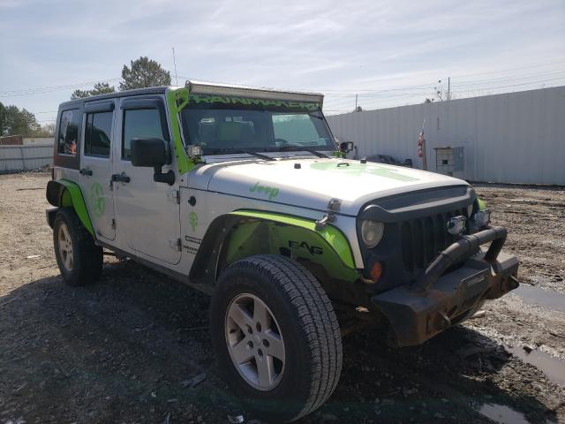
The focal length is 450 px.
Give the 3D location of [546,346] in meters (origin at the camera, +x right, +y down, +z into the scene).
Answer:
(2.04, 1.04, 3.49)

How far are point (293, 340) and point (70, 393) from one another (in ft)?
5.83

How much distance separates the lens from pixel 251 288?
2623 mm

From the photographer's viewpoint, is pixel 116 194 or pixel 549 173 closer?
pixel 116 194

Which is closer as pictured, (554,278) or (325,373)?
(325,373)

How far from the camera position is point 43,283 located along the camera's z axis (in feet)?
17.9

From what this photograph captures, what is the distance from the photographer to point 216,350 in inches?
116

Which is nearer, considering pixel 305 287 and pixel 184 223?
pixel 305 287

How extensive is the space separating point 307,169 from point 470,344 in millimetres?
1874

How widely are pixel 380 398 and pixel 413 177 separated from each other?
59.2 inches

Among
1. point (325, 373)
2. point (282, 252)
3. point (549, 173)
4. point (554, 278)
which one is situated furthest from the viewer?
point (549, 173)

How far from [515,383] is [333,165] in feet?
6.62

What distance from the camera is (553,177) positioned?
12.3 meters

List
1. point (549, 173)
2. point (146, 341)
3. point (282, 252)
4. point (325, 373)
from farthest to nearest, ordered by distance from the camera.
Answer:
point (549, 173), point (146, 341), point (282, 252), point (325, 373)

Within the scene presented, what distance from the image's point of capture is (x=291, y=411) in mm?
2467

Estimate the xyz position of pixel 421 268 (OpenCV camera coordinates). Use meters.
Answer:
(0.87, 0.35, 2.81)

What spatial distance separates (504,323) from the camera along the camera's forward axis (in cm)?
389

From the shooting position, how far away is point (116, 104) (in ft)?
14.3

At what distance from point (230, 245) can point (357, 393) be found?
132 cm

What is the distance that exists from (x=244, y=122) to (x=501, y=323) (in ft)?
9.31

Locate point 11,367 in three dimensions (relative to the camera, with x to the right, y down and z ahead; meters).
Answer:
(-2.09, 1.20, 3.48)

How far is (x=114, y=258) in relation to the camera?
21.0 ft

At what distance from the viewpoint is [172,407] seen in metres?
2.90
